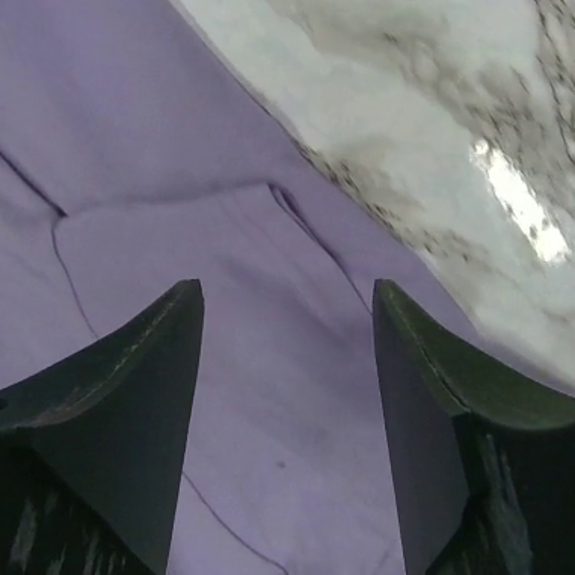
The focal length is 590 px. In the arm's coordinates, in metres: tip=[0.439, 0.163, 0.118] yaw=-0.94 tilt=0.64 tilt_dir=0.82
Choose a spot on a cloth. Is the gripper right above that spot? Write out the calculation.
Cloth: pixel (46, 156)
Going straight down, the gripper lands at: (329, 205)
Gap right in the image ≈ -0.122 m
Gap up in the image ≈ 0.019 m
Image right, in the arm's axes = (cos(yaw), sin(yaw)) = (cos(-0.94), sin(-0.94)) = (0.590, -0.808)
Image up, in the arm's axes = (-sin(yaw), cos(yaw)) = (0.808, 0.590)
Move = gap right * image right + gap up * image up = -0.122 * (0.590, -0.808) + 0.019 * (0.808, 0.590) = (-0.057, 0.110) m
New position = tip + move = (0.439, 0.163) + (-0.057, 0.110) = (0.382, 0.273) m
Length of the move = sqrt((-0.057)^2 + 0.110^2) = 0.124 m
Lined up (within 0.02 m)? 0.124 >= 0.02, so no
